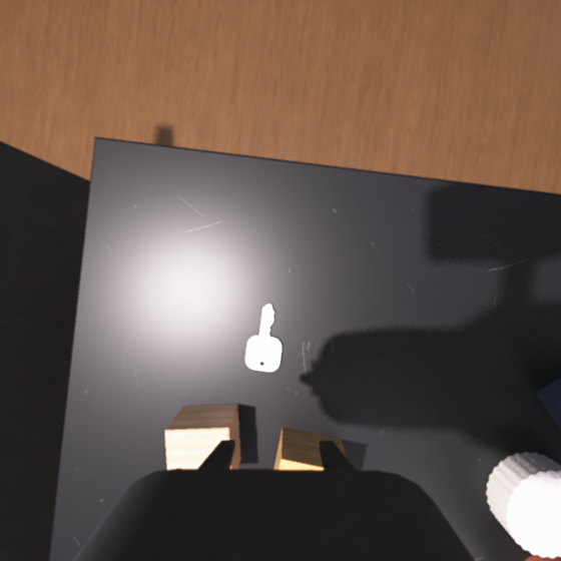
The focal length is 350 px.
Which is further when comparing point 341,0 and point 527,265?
point 341,0

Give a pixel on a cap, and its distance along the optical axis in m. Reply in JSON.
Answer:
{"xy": [528, 501], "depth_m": 0.238}

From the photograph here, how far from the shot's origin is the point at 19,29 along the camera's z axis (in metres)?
0.869

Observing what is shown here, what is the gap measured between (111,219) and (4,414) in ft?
0.999

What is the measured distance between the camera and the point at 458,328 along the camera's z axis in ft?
0.852

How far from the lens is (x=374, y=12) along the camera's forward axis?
850mm

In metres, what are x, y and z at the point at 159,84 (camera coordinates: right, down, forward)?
(-0.296, -0.481, 0.866)

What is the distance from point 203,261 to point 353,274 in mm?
111

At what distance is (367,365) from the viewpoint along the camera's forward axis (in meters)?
0.262

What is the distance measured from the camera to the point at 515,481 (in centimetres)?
24.2

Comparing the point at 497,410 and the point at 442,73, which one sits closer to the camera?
the point at 497,410

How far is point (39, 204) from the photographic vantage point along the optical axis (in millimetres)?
413

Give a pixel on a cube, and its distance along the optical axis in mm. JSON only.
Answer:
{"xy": [201, 435], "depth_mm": 224}

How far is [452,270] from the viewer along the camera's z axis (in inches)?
10.17

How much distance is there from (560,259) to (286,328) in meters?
0.206

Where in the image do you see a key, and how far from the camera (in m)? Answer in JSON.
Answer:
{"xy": [263, 346], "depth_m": 0.260}

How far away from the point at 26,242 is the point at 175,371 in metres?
0.273

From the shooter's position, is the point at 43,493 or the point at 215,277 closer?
the point at 215,277

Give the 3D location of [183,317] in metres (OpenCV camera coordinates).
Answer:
(-0.072, 0.027, 0.264)

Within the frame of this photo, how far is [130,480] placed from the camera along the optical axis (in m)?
0.268
